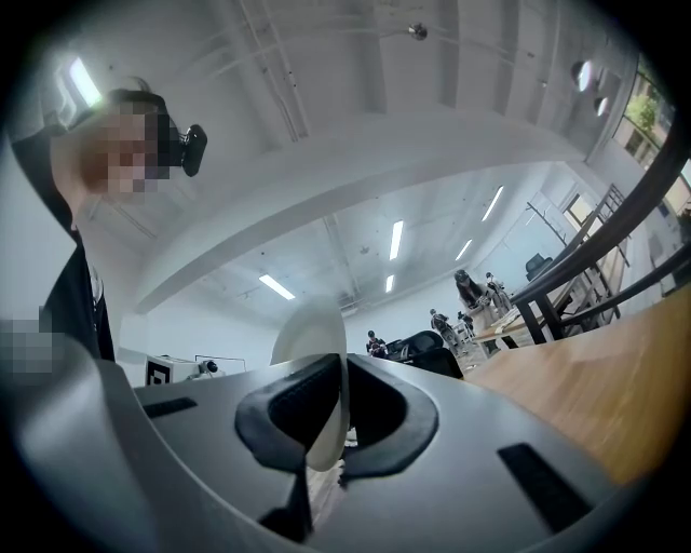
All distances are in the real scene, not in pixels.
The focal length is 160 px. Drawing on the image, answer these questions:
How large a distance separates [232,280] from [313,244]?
6.766 ft

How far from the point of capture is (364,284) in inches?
237.02

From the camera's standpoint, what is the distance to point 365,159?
128.7cm

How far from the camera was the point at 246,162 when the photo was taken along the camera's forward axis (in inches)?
72.38

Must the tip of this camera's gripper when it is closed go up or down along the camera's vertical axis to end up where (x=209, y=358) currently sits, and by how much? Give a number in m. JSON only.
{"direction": "down", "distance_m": 1.485}

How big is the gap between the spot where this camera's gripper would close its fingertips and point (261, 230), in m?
1.372

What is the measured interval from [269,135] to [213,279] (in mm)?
3043

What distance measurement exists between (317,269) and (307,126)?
3.142m

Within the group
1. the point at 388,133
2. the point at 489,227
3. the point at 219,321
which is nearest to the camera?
the point at 388,133

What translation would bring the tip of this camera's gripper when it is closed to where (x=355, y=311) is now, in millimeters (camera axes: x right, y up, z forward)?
(603, -1431, 6499)

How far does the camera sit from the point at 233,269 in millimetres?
3154

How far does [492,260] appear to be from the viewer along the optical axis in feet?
16.154

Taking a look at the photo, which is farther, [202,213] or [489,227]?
[489,227]

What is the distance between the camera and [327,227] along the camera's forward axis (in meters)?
3.246

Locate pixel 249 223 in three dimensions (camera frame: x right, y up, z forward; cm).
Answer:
(-74.3, 42.9, 119.3)

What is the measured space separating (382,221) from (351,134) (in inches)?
98.56

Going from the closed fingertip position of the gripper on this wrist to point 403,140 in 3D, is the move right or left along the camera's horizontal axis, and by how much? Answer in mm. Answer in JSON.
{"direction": "right", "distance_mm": 664}

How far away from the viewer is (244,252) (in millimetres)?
1336

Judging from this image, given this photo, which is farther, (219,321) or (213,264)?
(219,321)

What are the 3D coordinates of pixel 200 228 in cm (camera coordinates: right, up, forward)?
(-149.2, 50.1, 137.3)

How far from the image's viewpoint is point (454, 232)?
5294 millimetres

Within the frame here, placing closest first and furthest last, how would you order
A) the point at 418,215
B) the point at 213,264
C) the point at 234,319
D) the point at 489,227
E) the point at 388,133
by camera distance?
the point at 213,264
the point at 388,133
the point at 234,319
the point at 418,215
the point at 489,227

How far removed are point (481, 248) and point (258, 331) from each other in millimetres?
8763

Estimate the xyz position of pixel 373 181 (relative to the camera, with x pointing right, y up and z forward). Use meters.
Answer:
(0.258, 0.763, 1.206)

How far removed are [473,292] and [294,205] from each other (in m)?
2.322

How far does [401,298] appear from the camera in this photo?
6.528 meters

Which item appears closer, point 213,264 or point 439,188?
point 213,264
